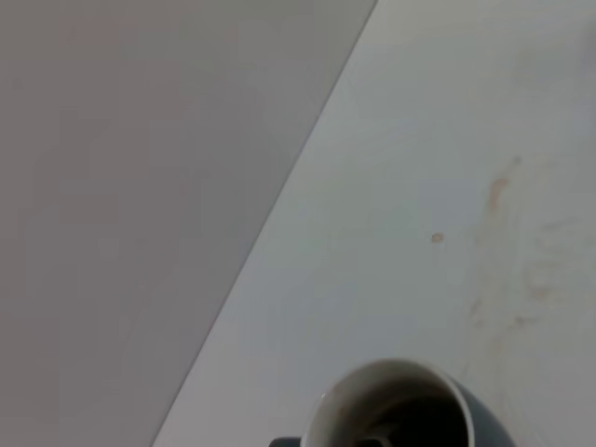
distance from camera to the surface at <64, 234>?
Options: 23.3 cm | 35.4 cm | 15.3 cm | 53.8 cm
35.4 cm
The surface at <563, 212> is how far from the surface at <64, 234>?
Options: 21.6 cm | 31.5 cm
31.5 cm
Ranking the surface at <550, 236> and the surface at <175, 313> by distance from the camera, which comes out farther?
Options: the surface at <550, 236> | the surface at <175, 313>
the surface at <175, 313>
